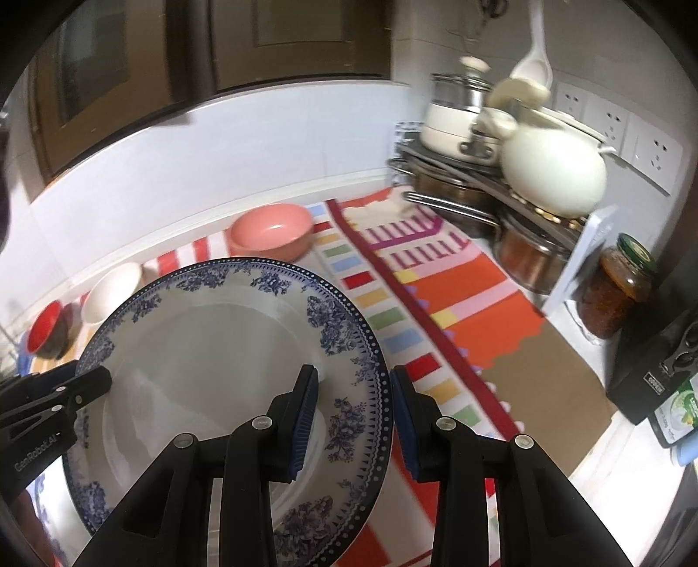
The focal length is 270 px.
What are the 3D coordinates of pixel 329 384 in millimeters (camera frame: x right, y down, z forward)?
(-11, 40, 124)

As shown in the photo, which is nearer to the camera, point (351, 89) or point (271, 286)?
point (271, 286)

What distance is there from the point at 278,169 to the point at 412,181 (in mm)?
232

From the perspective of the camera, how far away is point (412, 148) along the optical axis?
0.404 meters

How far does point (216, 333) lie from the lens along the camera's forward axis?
0.157m

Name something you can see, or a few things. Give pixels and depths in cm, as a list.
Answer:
- pot rack (480, 183): 31.2 cm

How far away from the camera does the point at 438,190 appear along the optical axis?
1.272 ft

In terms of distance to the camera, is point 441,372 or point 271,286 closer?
point 271,286

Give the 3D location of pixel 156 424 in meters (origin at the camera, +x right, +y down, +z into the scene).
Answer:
(-0.121, 0.076, 0.119)

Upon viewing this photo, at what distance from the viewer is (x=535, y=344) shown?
0.275 m

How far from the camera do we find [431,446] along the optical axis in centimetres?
7.0

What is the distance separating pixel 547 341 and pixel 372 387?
0.290m

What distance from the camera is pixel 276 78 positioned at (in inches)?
13.28

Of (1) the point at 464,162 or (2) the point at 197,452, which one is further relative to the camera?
(1) the point at 464,162

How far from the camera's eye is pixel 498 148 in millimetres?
313

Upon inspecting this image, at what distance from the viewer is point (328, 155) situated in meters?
0.432

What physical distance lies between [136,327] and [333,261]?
0.274 m

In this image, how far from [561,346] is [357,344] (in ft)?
1.004
